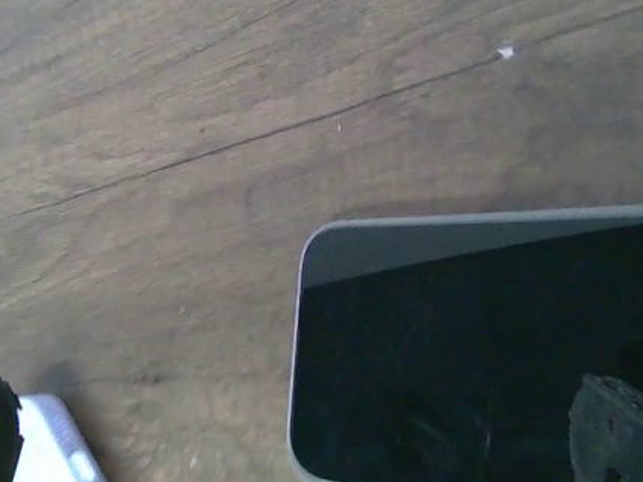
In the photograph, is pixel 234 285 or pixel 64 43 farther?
pixel 64 43

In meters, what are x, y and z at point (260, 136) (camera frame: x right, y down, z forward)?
(-0.021, -0.036, 0.199)

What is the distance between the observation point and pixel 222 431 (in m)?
0.184

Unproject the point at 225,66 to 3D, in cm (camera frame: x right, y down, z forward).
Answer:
(-3.5, -6.4, 21.3)

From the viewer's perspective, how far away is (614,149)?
0.496ft

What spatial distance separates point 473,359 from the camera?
0.149 metres

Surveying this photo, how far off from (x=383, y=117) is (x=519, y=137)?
4.0cm

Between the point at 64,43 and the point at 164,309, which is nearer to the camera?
the point at 164,309

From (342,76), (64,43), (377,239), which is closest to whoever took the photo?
(377,239)

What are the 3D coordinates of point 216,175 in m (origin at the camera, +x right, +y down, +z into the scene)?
(-0.037, -0.023, 0.204)

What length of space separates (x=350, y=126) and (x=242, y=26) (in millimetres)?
64

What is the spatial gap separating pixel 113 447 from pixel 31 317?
0.219 ft

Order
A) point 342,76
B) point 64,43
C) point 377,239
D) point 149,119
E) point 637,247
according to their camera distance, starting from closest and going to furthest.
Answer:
point 637,247, point 377,239, point 342,76, point 149,119, point 64,43

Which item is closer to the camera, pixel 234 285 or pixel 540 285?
pixel 540 285

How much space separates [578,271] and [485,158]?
0.131 feet

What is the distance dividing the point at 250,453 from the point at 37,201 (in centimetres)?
14.2

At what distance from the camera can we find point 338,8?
19.6 centimetres

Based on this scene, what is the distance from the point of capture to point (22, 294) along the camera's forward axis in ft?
0.771

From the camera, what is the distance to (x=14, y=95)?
266 mm

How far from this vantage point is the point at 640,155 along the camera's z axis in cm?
14.8

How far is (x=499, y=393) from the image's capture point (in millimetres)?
145

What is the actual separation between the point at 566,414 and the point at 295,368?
0.226 feet

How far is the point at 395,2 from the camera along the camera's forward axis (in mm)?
187
